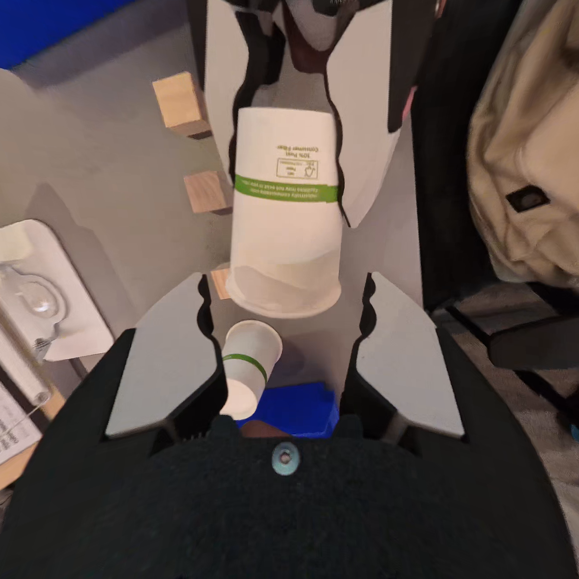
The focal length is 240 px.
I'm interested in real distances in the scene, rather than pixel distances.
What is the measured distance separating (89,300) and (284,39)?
0.425 metres

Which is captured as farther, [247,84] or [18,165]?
[18,165]

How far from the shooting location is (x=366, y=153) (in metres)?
0.116

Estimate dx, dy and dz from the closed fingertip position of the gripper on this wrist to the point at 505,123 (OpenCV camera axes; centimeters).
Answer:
(27.0, -19.6, 15.8)

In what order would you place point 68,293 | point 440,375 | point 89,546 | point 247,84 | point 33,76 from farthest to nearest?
point 68,293 → point 33,76 → point 247,84 → point 440,375 → point 89,546

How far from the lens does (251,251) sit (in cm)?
14.3

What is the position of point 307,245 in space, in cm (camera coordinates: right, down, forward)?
(1.0, -2.5, 13.8)

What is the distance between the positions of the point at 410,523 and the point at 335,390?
1.243ft

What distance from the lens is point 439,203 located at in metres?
0.400

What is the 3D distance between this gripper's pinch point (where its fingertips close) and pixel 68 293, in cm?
42.1

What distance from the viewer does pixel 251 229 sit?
139mm

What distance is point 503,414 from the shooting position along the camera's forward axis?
0.199 feet

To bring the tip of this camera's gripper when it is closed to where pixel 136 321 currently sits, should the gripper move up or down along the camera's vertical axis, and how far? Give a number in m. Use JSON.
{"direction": "down", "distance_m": 0.061}

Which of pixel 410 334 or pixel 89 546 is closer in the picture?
pixel 89 546

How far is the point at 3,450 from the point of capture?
26.8 cm

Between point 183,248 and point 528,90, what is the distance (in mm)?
466

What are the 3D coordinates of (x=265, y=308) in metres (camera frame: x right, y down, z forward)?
(-0.015, 0.012, 0.152)

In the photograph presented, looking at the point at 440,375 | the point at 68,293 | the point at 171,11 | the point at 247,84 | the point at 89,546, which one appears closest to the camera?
the point at 89,546

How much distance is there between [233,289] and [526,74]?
0.419m

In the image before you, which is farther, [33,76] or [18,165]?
[18,165]

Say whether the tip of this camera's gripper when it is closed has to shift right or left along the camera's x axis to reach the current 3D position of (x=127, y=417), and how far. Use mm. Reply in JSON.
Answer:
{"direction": "left", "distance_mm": 39}

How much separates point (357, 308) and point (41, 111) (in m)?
0.461

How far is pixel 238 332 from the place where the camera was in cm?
34.9

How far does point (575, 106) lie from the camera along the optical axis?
0.770 feet

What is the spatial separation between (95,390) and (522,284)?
4.516 ft

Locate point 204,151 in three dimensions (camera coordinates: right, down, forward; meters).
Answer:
(-0.101, -0.162, 0.286)

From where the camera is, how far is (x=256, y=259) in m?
0.143
